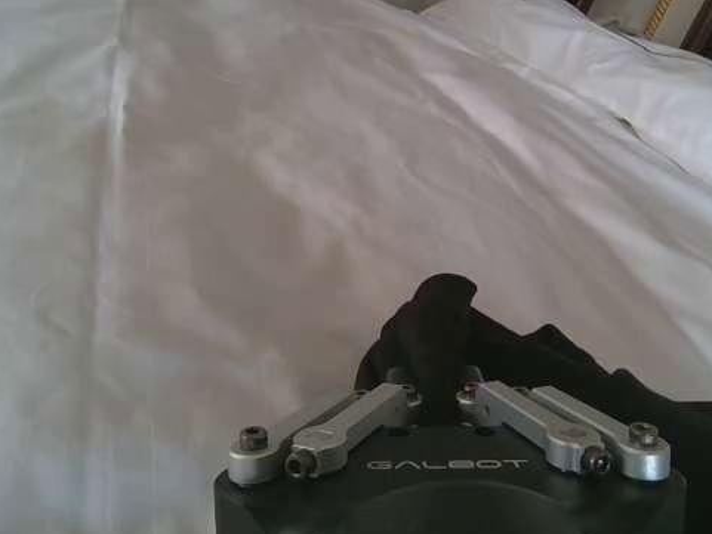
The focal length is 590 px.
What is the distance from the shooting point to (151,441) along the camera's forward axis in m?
0.203

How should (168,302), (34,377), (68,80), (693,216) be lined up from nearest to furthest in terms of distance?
(34,377) → (168,302) → (68,80) → (693,216)

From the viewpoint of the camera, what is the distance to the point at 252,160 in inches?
16.01

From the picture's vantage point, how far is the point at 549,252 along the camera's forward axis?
41.9 centimetres

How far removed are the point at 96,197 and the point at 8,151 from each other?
0.063 meters

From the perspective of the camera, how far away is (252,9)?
0.760 m

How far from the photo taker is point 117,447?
19.8cm

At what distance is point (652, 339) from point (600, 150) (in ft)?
1.224

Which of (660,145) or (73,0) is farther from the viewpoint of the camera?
(660,145)

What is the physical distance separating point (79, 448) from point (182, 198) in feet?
0.532

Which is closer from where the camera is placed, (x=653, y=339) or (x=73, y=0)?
(x=653, y=339)

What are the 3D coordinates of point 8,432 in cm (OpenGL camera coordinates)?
(-10.9, -5.2, -19.2)

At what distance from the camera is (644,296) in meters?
0.430

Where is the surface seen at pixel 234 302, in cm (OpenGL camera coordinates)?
(-5.5, -1.6, -27.2)

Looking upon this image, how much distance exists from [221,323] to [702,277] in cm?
39.7

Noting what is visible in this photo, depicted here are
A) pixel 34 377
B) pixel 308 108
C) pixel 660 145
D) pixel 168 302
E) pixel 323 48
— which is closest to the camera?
pixel 34 377

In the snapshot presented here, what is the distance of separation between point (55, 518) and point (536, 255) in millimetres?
326

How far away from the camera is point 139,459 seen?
197 mm

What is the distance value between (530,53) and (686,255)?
74.4cm

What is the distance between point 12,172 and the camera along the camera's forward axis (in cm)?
30.0

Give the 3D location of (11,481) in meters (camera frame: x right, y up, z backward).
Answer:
(-0.101, -0.063, -0.180)

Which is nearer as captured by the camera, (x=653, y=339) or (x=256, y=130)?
(x=653, y=339)

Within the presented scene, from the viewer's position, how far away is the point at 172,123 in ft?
1.325
